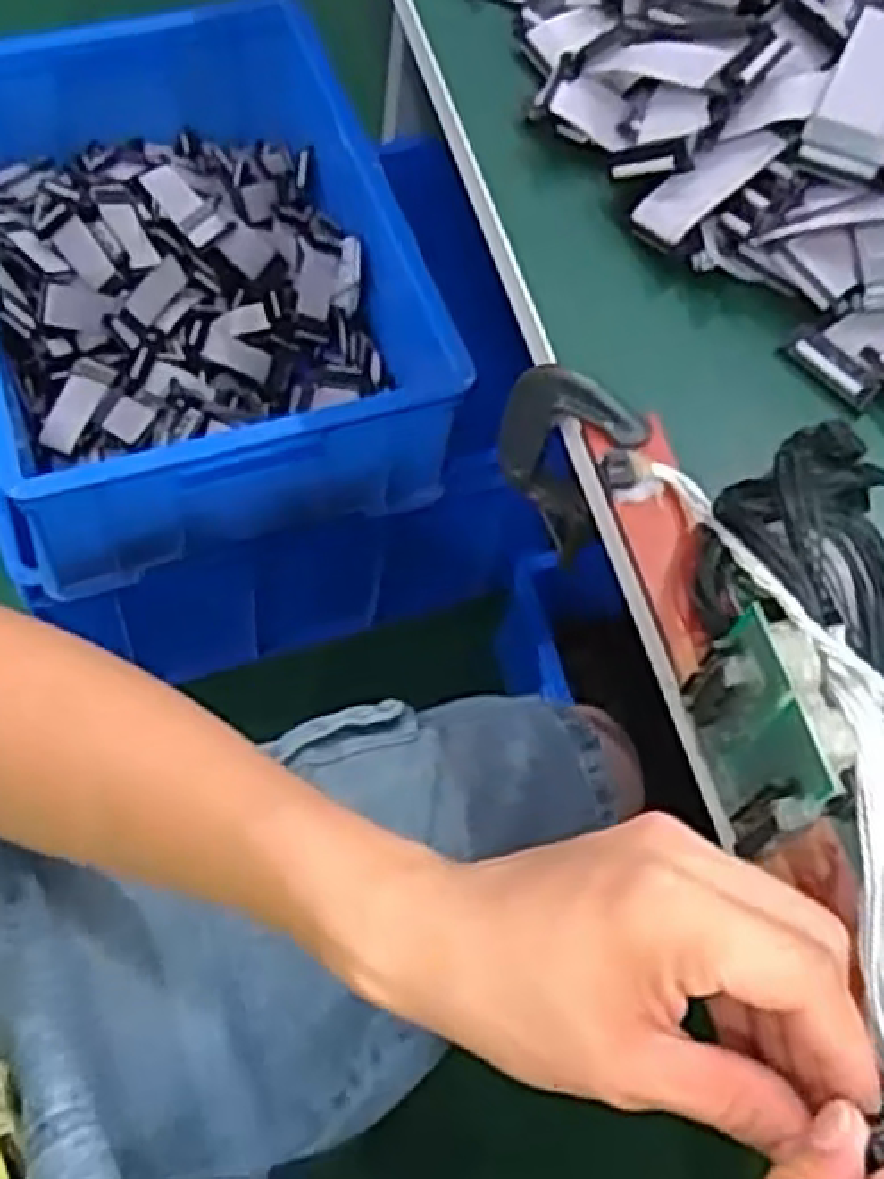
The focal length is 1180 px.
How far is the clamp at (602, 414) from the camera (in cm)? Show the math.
Opposite edges: (643, 417), (562, 559)
Actual size ~ 7.3 cm
Apparent size = sqrt((643 - 562)**2 + (559 - 417)**2) = 163 px
Distance from the camera = focal length * actual size / apparent size = 1180 * 7.3 / 163 = 52.8 cm
